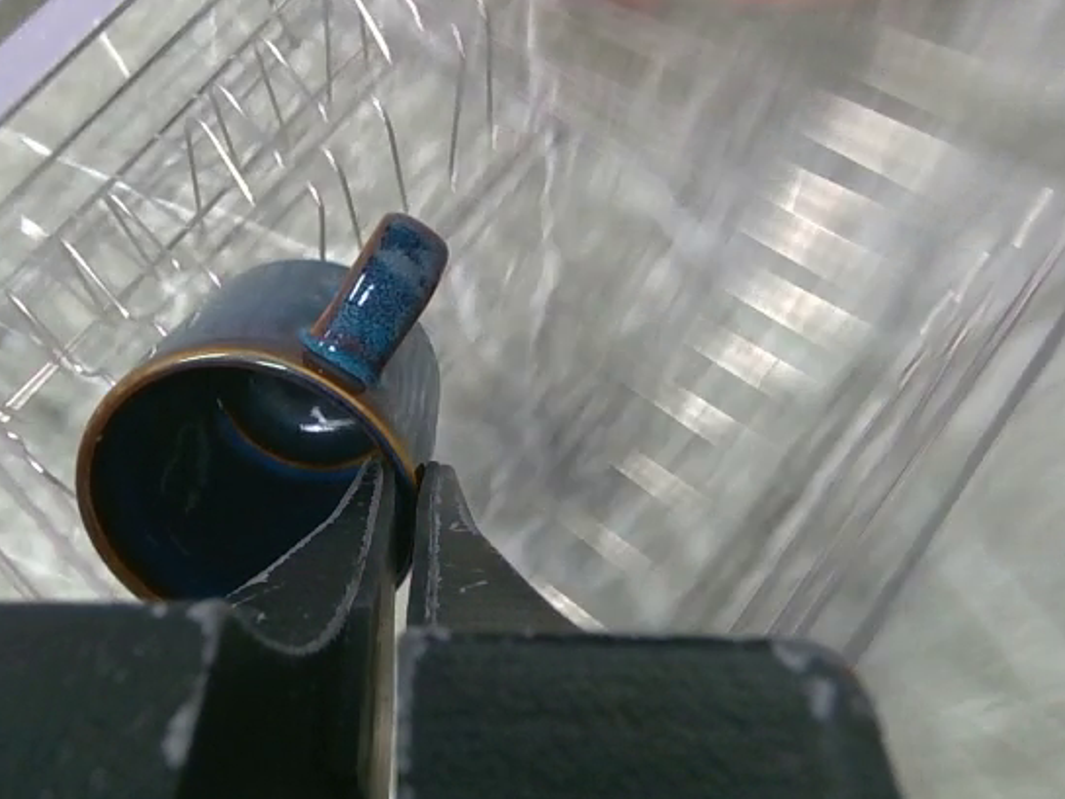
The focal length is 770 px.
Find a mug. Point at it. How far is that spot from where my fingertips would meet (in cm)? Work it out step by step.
Where the fingertips would meet: pixel (418, 478), depth ≈ 14.9 cm
Mug: pixel (231, 442), depth ≈ 18.0 cm
Forward = object depth - fingertip depth = 18.0 - 14.9 = 3.1 cm
Right of the fingertips ≈ -4.5 cm
Down from the fingertips ≈ -0.5 cm
Total distance = sqrt(forward^2 + right^2 + down^2) = sqrt(3.1^2 + (-4.5)^2 + (-0.5)^2) = 5.5 cm
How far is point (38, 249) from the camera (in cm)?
42.2
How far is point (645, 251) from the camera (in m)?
0.353
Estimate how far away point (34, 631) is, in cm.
3.3
